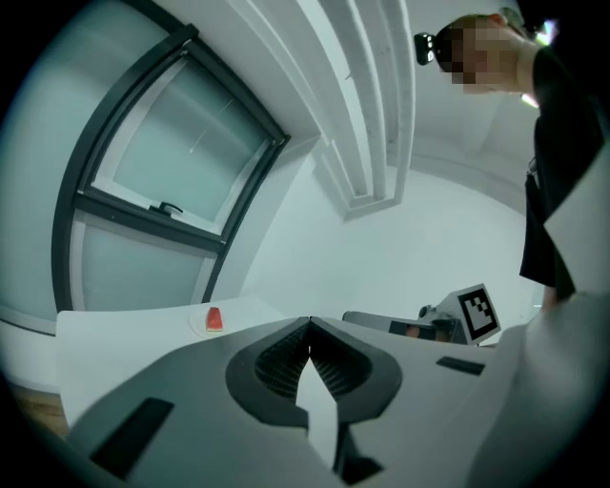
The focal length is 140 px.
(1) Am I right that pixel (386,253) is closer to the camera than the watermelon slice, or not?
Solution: Nope.
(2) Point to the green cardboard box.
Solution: Not in frame.
